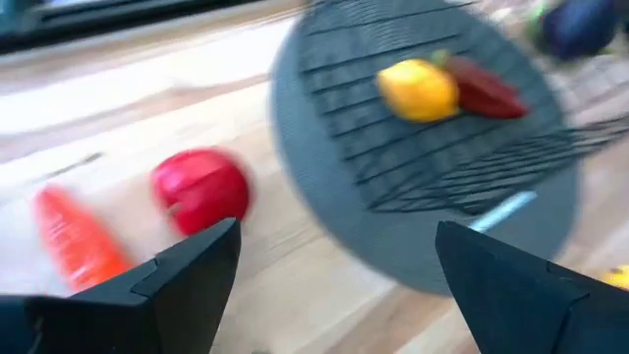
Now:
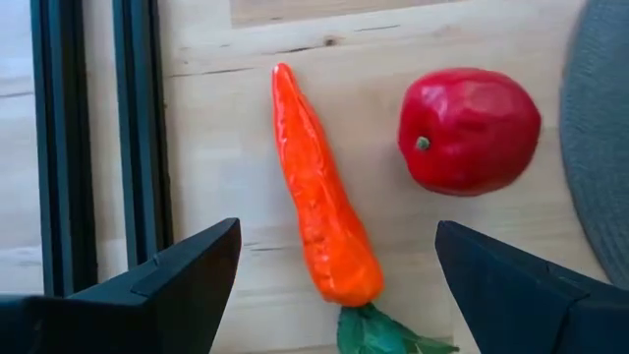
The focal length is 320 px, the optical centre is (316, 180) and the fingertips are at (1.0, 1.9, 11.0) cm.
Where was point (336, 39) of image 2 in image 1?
[95, 155]
